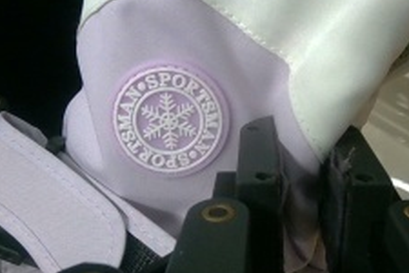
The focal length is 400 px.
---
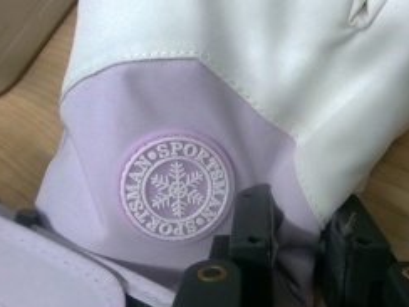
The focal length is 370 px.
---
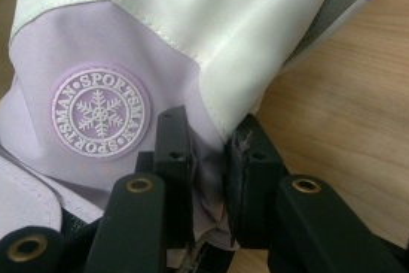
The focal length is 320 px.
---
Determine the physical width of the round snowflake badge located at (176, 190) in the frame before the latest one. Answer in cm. 2.6 cm.
